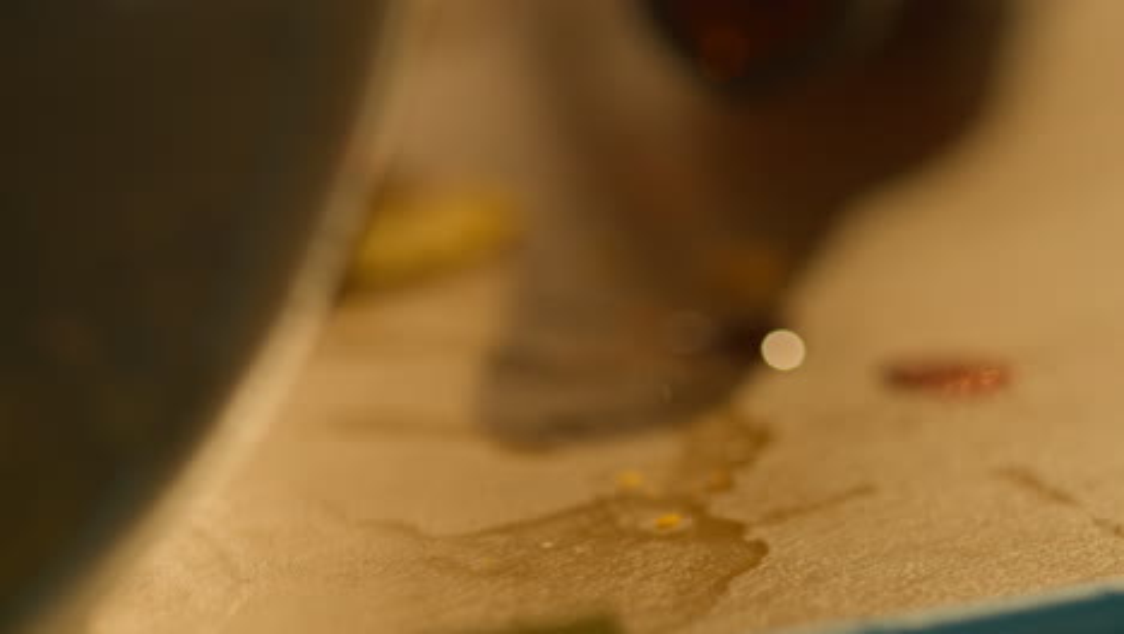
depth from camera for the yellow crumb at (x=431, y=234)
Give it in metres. I'd estimate 0.242 m.
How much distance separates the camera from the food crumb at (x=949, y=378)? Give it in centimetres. Its depth is about 17.8 cm.
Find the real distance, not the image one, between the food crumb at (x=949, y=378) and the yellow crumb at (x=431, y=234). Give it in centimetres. My estimate is 8.2 cm.
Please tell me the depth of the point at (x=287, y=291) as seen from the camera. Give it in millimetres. Close to 125 mm.
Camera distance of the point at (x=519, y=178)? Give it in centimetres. Somewhere near 25.8 cm.
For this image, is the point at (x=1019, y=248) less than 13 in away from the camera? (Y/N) Y
